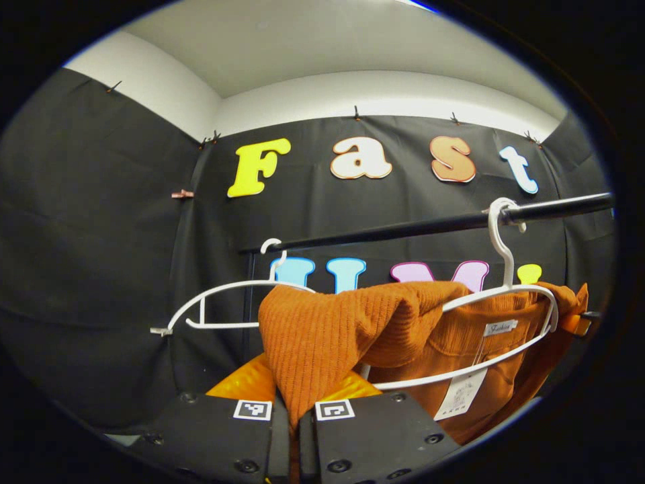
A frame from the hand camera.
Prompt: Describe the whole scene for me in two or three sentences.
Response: A fisheye view shows a black two-jaw gripper holding a rust-orange ribbed garment in front of a clothes rail with white hangers. Behind it, black fabric covers the walls and has big colorful letters on it, with the top row spelling "Fast". Pale wall and ceiling show above the fabric.

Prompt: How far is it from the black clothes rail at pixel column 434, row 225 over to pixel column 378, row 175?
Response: About 62.4 cm

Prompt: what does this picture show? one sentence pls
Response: A robot-style gripper is holding an orange garment by a clothes rail with white hangers, with colorful letters on a black backdrop behind.

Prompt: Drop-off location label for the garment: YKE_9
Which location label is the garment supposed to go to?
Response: The garment should go to YKE_9.

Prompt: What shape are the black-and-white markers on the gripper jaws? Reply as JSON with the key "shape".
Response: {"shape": "square"}

